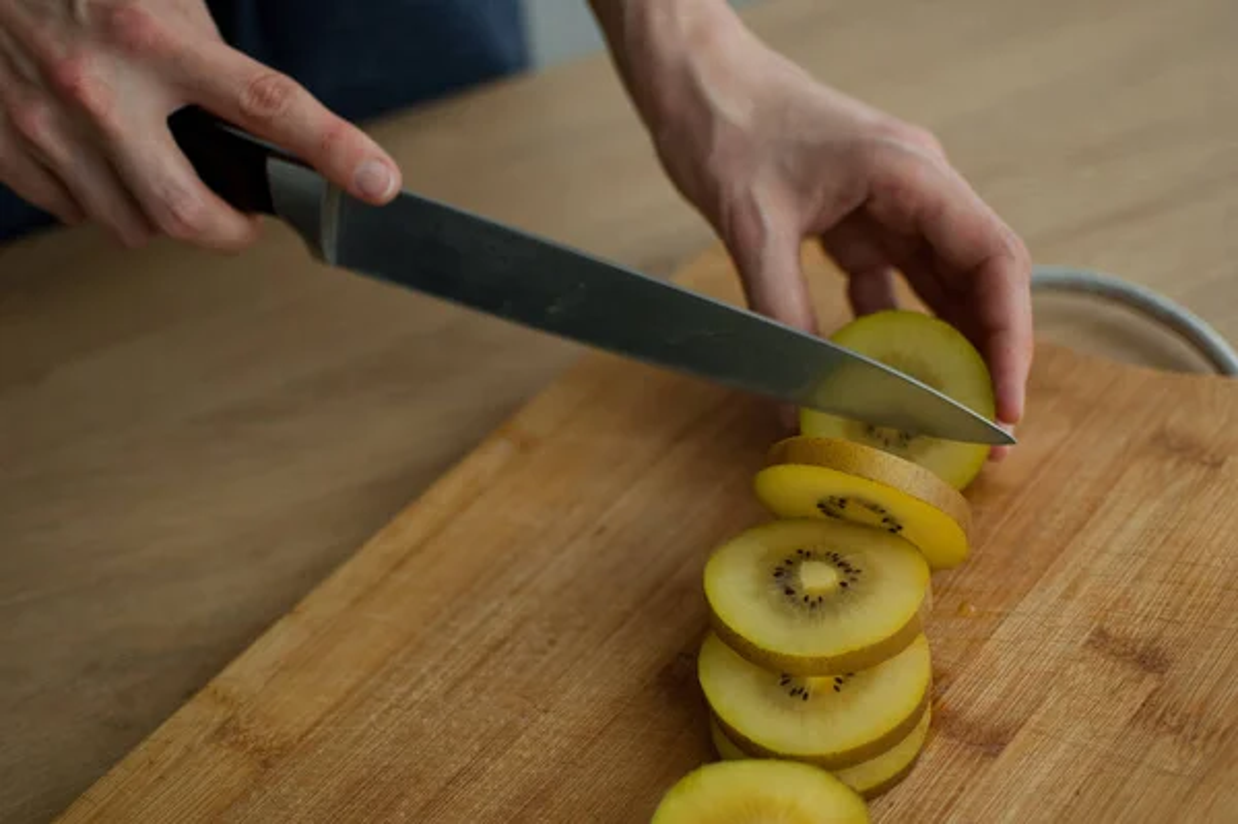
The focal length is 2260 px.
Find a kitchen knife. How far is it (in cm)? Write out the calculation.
Pixel: (566, 288)
Opposite edges: (170, 127), (1012, 442)
Size in pixels = √((1012 - 170)² + (442 - 127)²) = 899 px
Real size ≈ 23.5 cm
Depth = focal length · real size / size in pixels = 2260 · 23.5 / 899 = 59.1 cm
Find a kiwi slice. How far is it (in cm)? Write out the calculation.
Pixel: (816, 705)
Opposite edges: (706, 701), (927, 707)
Size in pixels = √((927 - 706)² + (707 - 701)²) = 221 px
Real size ≈ 5.1 cm
Depth = focal length · real size / size in pixels = 2260 · 5.1 / 221 = 52.2 cm
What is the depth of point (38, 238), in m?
0.730
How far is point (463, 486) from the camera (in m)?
0.615
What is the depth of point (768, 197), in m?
0.629
